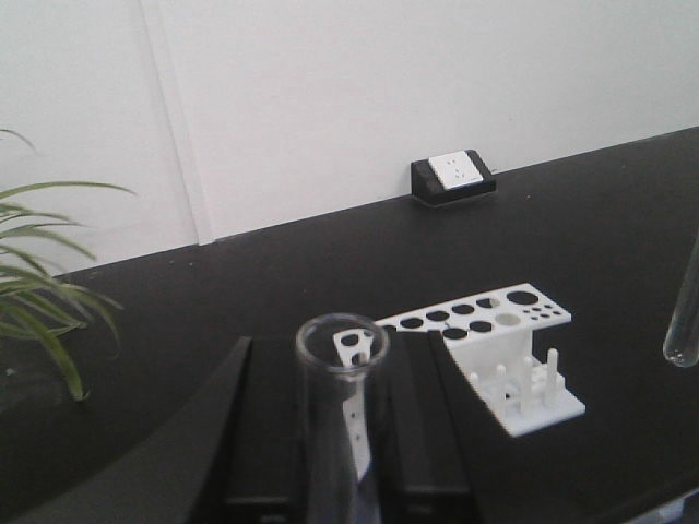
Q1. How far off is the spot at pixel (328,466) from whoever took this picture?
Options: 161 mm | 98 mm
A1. 98 mm

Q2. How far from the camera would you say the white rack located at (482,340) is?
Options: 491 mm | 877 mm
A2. 491 mm

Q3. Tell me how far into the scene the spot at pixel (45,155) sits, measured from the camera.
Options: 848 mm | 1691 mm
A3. 848 mm

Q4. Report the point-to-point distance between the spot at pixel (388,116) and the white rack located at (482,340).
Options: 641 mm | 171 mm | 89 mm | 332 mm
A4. 641 mm

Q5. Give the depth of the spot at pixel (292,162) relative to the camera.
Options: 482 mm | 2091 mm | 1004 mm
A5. 1004 mm

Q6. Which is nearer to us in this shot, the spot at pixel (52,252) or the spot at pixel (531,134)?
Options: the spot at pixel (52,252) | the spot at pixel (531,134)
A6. the spot at pixel (52,252)

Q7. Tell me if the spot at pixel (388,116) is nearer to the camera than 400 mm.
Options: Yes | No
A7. No

